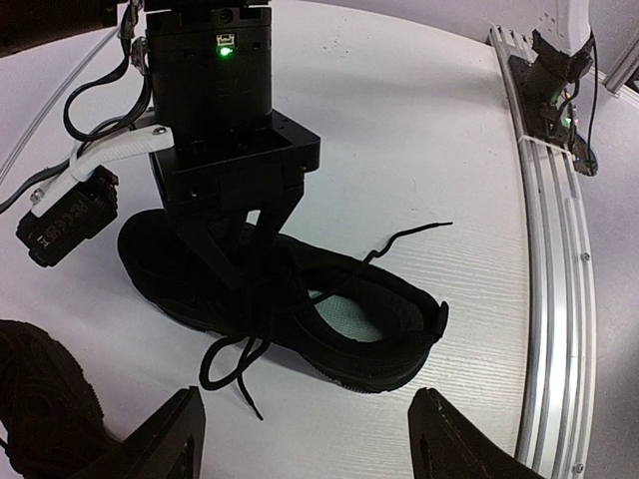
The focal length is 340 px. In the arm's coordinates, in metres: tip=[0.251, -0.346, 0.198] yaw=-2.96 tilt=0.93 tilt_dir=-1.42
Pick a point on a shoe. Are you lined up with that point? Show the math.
Shoe: at (281, 311)
Where the gripper would land, going straight down: (303, 401)
Error right in the image ≈ -0.015 m
Error up in the image ≈ 0.057 m
Image right, in the arm's axes = (cos(yaw), sin(yaw)) = (cos(-2.96), sin(-2.96)) = (-0.984, -0.181)
Image up, in the arm's axes = (-sin(yaw), cos(yaw)) = (0.181, -0.984)
Move = error right × image right + error up × image up = -0.015 × (-0.984, -0.181) + 0.057 × (0.181, -0.984) = (0.025, -0.053) m
Goal = tip + move = (0.251, -0.346) + (0.025, -0.053) = (0.276, -0.399) m
Length of the move = √(0.025² + (-0.053)²) = 0.059 m
Lined up (within 0.02 m)? 0.059 ≥ 0.02, so no
